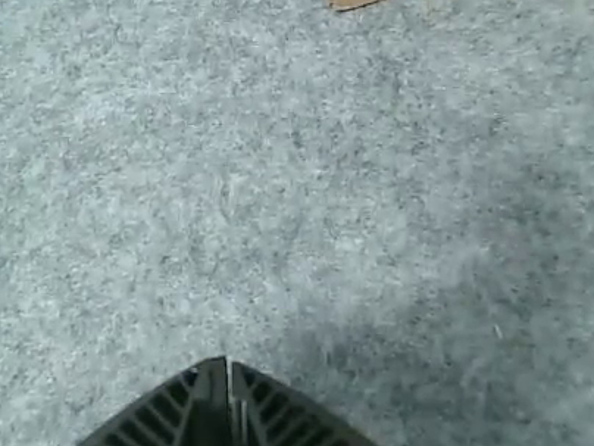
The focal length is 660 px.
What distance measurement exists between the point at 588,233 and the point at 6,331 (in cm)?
16.4

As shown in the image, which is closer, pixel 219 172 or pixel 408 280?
pixel 408 280

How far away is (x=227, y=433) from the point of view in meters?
0.12

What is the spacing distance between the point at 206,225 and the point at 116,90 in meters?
0.06

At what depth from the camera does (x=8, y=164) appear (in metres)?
0.21

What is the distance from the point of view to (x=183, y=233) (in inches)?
7.69

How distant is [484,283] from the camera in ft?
0.58

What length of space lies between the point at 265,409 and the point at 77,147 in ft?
0.44

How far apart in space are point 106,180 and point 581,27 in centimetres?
15.3

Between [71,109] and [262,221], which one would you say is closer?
[262,221]

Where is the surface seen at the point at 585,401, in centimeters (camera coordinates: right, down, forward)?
(6.9, 4.3, 16.0)

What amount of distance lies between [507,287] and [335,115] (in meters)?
0.07

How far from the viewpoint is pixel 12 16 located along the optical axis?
0.25 metres

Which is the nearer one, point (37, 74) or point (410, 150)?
point (410, 150)

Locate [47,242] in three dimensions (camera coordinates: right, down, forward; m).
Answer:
(-0.076, 0.006, 0.200)

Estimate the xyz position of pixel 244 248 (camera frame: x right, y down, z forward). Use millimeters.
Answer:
(-15, 7, 191)

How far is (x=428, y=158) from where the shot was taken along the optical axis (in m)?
0.20

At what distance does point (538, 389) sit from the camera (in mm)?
163

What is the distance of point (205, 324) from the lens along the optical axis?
181 millimetres

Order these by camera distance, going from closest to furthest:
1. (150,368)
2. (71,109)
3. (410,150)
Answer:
(150,368), (410,150), (71,109)

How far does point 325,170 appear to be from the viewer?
0.20 metres

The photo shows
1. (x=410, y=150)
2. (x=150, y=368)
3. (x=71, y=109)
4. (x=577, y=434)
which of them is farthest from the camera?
(x=71, y=109)

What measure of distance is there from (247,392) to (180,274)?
7.6cm
